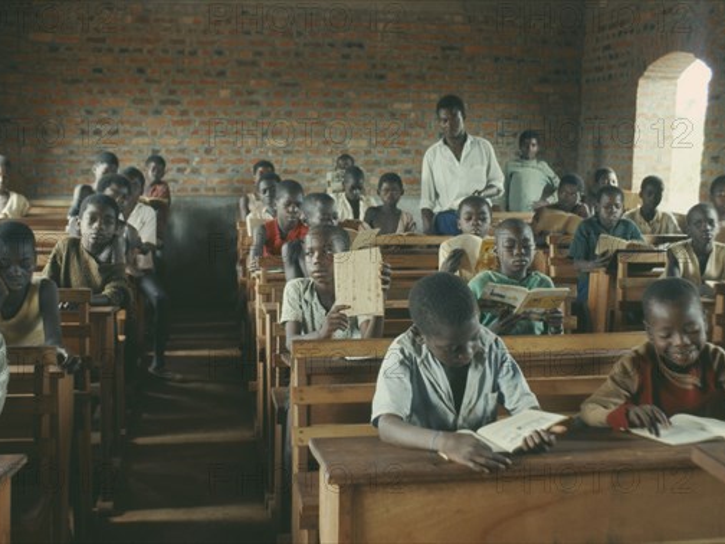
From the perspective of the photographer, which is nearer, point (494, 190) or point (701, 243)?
point (701, 243)

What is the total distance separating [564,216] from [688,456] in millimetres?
5996

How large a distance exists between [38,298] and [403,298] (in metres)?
2.04

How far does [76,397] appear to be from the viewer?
3.77m

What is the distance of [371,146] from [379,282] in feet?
24.7

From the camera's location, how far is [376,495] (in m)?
2.18

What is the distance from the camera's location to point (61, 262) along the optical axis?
4945 mm

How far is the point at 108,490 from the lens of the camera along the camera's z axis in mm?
4295

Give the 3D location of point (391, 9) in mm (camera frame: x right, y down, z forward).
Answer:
(348, -3101, 10553)

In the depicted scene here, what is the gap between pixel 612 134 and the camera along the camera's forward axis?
10.3 metres

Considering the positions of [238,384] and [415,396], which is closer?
[415,396]

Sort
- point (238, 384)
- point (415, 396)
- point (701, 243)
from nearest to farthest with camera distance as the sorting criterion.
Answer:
point (415, 396), point (701, 243), point (238, 384)

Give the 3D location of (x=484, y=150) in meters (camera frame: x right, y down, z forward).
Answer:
(0.94, -0.94, 6.90)

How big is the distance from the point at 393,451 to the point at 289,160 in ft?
28.1

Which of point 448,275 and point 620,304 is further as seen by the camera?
point 620,304

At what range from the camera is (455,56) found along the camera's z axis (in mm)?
10736

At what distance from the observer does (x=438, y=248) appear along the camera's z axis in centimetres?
616

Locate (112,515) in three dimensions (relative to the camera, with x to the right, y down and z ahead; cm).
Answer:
(-116, 113, 412)

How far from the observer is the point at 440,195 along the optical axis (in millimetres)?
7076

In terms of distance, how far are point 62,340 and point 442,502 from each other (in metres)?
2.32

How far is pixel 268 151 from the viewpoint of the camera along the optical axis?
34.6ft

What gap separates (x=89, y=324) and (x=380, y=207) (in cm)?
366

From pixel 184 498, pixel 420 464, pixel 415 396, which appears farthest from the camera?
pixel 184 498
